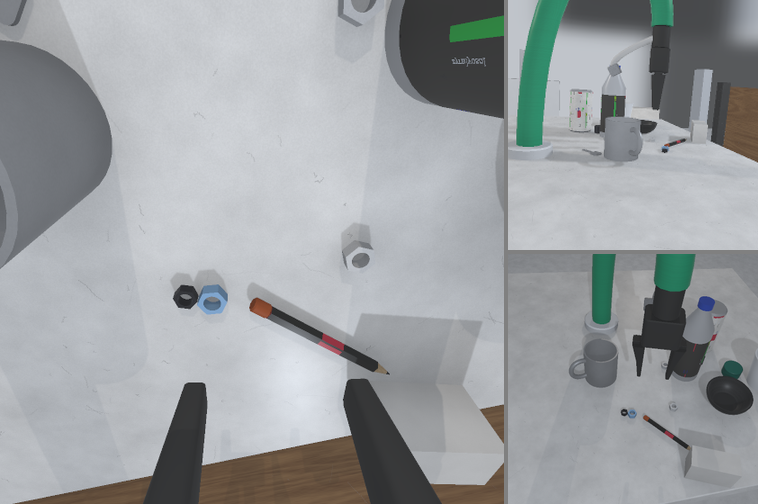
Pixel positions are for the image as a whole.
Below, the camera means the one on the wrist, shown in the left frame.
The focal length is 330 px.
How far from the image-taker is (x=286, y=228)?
7.29 inches

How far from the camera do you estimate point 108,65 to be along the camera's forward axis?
0.143 m

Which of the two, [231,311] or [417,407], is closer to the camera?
[231,311]

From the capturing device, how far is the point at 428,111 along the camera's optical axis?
0.516ft

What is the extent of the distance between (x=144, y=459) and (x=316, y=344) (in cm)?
19.4

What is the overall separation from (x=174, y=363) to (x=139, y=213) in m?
0.115

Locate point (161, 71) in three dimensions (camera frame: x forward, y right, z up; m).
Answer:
(0.145, -0.040, 0.080)

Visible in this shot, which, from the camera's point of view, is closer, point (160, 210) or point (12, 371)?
point (160, 210)

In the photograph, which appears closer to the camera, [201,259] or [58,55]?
[58,55]

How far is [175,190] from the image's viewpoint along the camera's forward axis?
172 millimetres

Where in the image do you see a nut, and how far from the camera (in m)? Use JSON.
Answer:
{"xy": [359, 263], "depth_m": 0.194}

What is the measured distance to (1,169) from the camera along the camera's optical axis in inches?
3.40

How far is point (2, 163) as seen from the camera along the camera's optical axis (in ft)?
0.281

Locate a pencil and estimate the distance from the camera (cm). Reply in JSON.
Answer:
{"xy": [314, 335], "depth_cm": 21.4}

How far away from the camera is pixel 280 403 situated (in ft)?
0.853

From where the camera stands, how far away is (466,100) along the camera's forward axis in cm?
11.0

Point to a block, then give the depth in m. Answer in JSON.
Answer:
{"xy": [443, 431], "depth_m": 0.220}

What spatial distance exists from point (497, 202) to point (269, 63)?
145 mm

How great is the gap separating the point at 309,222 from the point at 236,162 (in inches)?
2.05

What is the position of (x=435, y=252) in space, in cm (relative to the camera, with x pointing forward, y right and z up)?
(19.6, 11.0, 0.0)
